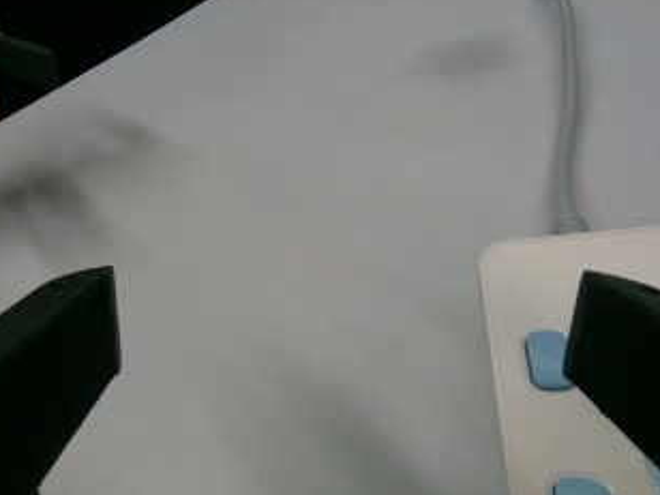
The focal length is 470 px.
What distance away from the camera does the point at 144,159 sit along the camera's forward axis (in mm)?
351

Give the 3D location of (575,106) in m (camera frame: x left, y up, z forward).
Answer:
(-0.128, 0.074, 0.254)

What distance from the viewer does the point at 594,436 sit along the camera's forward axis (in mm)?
125

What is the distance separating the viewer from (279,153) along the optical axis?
0.304 meters

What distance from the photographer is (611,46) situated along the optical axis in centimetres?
28.3

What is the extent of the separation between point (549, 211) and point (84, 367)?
0.199 m

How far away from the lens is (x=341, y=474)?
0.161m

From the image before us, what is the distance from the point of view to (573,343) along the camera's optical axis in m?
0.091

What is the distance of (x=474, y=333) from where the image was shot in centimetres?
18.4

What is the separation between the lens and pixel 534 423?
0.130 meters

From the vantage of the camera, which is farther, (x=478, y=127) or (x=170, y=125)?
(x=170, y=125)

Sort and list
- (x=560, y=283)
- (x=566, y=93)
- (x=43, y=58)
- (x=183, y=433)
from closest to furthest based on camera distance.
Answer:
(x=560, y=283) → (x=183, y=433) → (x=566, y=93) → (x=43, y=58)

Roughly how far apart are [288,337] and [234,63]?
31.4 centimetres

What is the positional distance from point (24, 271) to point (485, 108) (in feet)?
1.010

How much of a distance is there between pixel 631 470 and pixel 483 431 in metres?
0.047

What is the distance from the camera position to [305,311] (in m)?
0.211

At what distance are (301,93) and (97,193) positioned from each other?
171 mm

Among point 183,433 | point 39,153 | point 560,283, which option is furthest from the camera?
point 39,153

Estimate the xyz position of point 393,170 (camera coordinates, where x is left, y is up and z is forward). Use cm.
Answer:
(-3.4, 4.3, 26.1)

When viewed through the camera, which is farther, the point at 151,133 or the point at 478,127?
the point at 151,133

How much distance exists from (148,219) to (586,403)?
256mm

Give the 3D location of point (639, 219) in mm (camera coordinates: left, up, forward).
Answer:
(-126, 11, 200)
